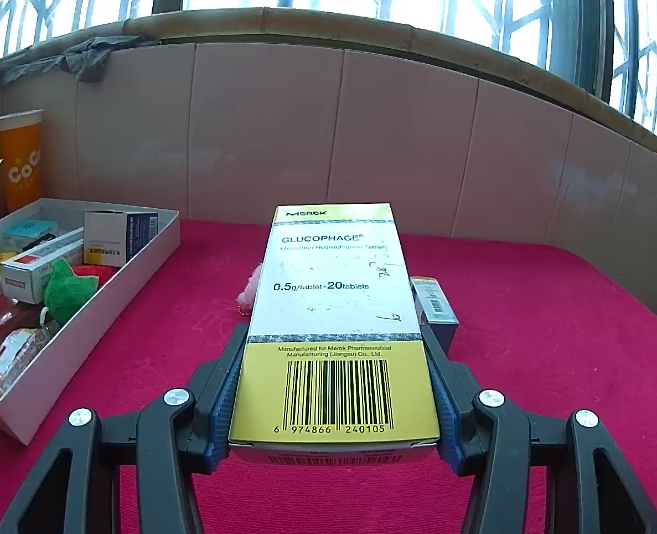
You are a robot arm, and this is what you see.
Query: Pixel (x=97, y=368) vs pixel (x=286, y=80), which is nearer the lens?
Result: Pixel (x=97, y=368).
Query: camera to pixel (x=223, y=162) distance pls
(Unit: inches)
Result: ~16.8 in.
Query: Measure the straight-line distance from pixel (x=211, y=332) to pixel (x=97, y=368). (Unit: inches)
Result: ~3.8 in.
Query: What's the straight distance from pixel (x=420, y=386) over to pixel (x=462, y=22) in inches?
Result: ~29.4 in.
Query: Is pixel (x=462, y=22) more in the foreground than pixel (x=420, y=386)?
Result: No.
Query: Camera distance of pixel (x=211, y=332) in inches?
Result: ~10.0 in.
Query: the depth at pixel (x=118, y=59) in inches?
Result: ~13.5 in.
